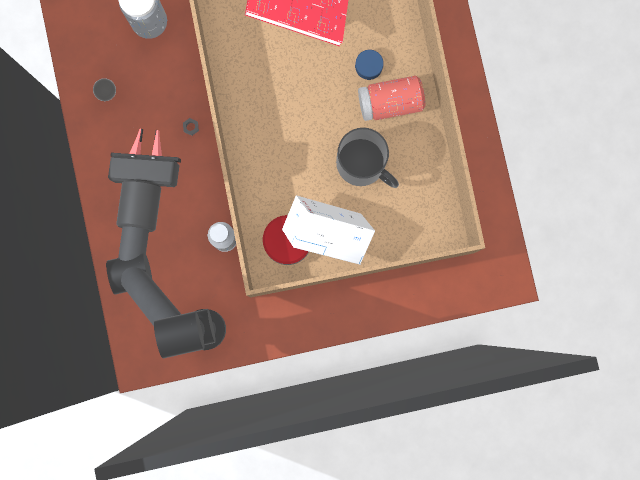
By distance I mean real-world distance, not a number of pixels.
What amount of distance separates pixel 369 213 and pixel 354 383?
0.516 meters

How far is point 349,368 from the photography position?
8.881 ft

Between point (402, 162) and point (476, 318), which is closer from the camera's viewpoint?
point (402, 162)

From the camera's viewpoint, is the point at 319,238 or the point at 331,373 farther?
the point at 331,373

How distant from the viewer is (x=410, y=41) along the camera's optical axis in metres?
1.876

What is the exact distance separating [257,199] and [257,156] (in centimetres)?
7.6

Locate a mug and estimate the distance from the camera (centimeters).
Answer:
[364,158], 185.4 centimeters

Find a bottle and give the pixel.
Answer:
(222, 236)

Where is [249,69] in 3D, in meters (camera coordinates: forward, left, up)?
(1.870, 0.125, 0.303)

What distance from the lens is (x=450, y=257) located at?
1830mm

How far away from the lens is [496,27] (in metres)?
2.783

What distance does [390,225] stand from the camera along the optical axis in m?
1.848

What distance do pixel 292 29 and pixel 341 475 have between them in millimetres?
1332

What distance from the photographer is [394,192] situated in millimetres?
1853

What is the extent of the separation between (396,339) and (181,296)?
0.991 meters

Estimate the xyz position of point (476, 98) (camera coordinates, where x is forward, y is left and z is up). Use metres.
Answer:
(1.871, -0.278, 0.252)

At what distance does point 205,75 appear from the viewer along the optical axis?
175.0 centimetres

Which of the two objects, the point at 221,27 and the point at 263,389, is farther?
the point at 263,389

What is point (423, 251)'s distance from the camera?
184.5cm
